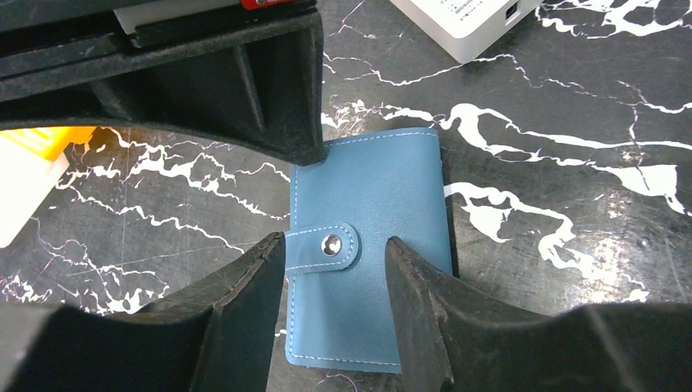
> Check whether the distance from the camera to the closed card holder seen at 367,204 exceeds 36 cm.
No.
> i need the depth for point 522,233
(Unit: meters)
About 0.152 m from the camera.
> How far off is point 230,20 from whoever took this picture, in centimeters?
It's 9.1 cm away.
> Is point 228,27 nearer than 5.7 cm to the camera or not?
No.
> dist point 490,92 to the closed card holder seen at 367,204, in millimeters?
I get 83 mm.
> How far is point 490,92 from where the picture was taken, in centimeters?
I'd estimate 17.1 cm.
